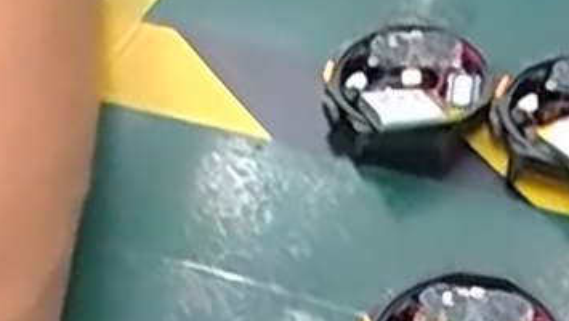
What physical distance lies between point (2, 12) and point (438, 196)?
0.125 metres

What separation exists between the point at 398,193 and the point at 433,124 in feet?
0.070

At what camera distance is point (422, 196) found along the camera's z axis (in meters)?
0.307

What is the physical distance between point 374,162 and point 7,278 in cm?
11.1

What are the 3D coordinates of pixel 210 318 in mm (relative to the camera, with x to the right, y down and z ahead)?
(-19, 40, 283)

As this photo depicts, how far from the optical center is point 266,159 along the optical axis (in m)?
0.323

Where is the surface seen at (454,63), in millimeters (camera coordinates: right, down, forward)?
(51, -29, 336)

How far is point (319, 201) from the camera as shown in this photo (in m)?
0.312

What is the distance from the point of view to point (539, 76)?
0.331m

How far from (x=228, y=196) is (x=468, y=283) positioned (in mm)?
79

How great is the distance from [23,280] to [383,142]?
0.109 metres

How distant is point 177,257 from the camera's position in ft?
0.983

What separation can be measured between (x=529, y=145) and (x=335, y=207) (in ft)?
0.184

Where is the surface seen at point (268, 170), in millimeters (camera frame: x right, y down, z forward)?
(-4, 3, 320)

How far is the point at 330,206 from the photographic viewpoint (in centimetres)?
31.0

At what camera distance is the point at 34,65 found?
29.7 centimetres

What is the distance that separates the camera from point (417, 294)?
0.271m

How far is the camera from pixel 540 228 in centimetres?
29.8

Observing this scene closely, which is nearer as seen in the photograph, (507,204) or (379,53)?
(507,204)
